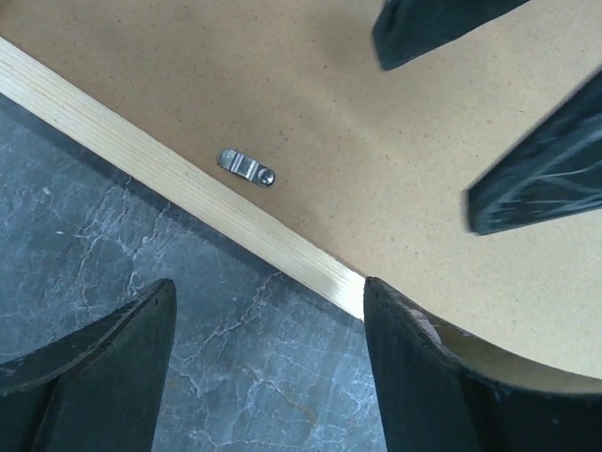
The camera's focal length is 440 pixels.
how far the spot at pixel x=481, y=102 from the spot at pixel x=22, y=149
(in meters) They're about 0.183 meters apart.
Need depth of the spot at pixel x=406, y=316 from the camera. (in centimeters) Depth: 10.7 centimeters.
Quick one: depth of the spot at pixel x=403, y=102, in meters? About 0.183 meters from the camera.
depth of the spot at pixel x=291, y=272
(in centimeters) 16.1 centimeters from the camera.
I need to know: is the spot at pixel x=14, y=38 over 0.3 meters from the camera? nope
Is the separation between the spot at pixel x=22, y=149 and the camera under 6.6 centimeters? nope
